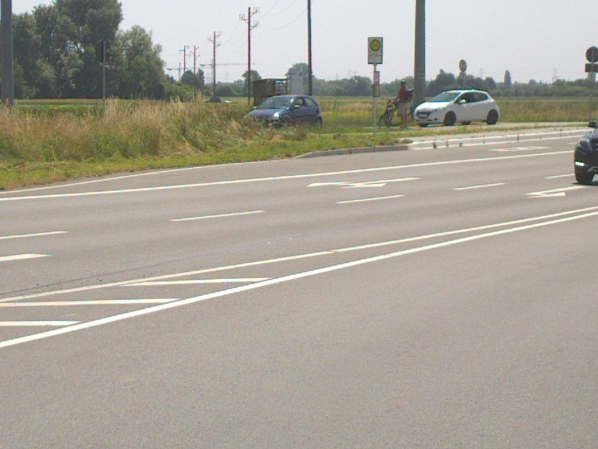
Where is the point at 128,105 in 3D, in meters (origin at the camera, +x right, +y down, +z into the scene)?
(-4.36, -3.03, 58.00)

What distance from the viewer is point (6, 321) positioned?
15657 mm

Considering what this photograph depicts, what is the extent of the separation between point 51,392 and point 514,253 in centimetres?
1279

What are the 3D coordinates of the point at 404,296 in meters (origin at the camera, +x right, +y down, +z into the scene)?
(0.87, 0.58, 18.81)

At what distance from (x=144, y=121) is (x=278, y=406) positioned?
39.2 m

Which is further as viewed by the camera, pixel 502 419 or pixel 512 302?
pixel 512 302

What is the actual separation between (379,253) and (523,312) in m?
5.97

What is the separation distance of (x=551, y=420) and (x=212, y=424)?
1.92 m

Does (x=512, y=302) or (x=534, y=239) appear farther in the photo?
(x=534, y=239)

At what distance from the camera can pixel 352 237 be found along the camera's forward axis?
26.3m

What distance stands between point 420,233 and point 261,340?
1237 cm

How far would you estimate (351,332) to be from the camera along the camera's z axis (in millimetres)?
15763

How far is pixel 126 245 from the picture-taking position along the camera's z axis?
77.1 ft

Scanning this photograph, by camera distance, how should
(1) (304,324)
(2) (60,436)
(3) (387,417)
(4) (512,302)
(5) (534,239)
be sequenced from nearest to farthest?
(2) (60,436) < (3) (387,417) < (1) (304,324) < (4) (512,302) < (5) (534,239)

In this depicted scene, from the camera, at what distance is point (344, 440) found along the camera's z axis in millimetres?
10723

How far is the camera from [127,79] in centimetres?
6053

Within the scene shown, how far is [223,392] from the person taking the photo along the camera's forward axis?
1234 cm

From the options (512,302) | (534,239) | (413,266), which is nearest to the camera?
(512,302)

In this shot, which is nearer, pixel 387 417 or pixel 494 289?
pixel 387 417

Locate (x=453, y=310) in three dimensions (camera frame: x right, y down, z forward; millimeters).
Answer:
(1189, 653, 17589)

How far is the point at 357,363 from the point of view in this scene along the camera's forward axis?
1399 cm

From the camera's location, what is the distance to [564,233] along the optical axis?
28.4 m

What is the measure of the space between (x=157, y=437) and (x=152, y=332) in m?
4.57
